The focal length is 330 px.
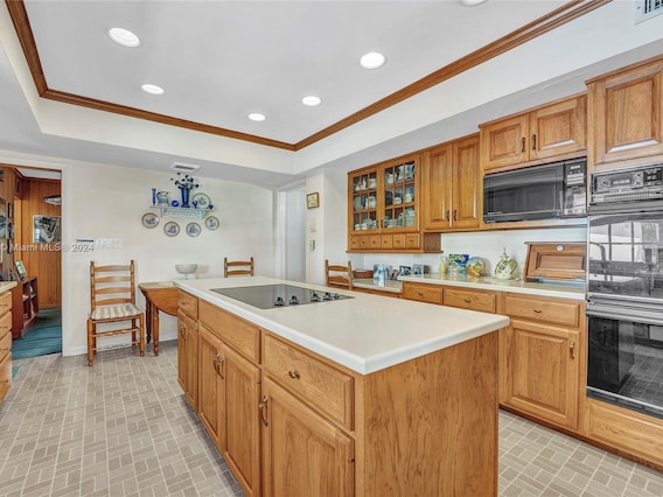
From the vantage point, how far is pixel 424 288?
2795mm

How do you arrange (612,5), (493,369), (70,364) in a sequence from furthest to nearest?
(70,364)
(612,5)
(493,369)

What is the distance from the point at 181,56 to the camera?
2.05m

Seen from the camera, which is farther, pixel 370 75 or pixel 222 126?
pixel 222 126

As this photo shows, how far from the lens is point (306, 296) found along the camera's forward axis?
1723 millimetres

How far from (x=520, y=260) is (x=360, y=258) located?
191cm

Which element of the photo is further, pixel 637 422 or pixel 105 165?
pixel 105 165

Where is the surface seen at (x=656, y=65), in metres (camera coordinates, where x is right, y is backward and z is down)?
(1.58, -1.67, -0.89)

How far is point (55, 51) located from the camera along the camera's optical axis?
76.6 inches

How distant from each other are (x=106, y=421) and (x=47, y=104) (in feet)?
8.10

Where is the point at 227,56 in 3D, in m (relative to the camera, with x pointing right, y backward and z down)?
(-0.67, -2.07, -1.23)

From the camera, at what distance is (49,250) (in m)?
5.58

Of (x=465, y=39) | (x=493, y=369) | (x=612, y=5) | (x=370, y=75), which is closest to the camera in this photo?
(x=493, y=369)

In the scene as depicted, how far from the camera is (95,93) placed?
8.29 feet

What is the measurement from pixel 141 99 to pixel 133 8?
3.75ft

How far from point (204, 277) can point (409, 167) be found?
2847mm

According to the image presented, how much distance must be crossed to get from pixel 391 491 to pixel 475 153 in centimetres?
259

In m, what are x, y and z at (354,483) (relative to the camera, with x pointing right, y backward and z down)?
(0.06, -0.85, 0.61)

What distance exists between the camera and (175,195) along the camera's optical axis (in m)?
4.01

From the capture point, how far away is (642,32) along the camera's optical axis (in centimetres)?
157

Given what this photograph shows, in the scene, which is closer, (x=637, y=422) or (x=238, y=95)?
(x=637, y=422)

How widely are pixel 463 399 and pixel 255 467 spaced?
0.84m

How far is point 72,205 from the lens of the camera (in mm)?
3396
